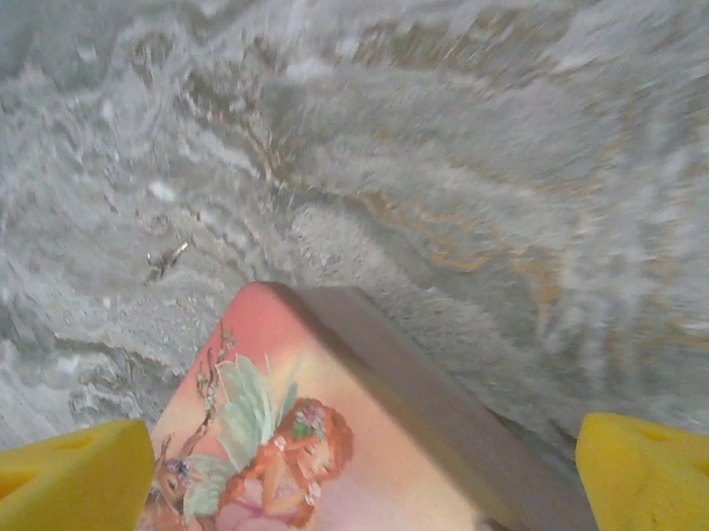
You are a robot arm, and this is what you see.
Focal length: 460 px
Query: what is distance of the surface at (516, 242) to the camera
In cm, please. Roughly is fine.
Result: ~23 cm
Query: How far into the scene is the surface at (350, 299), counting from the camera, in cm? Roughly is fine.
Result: ~25 cm
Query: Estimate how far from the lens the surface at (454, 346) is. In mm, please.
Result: ~245 mm
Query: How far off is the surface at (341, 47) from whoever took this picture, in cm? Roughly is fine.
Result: ~29 cm
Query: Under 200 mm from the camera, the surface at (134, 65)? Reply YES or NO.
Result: NO
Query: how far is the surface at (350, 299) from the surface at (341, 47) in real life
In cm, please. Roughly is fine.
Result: ~16 cm
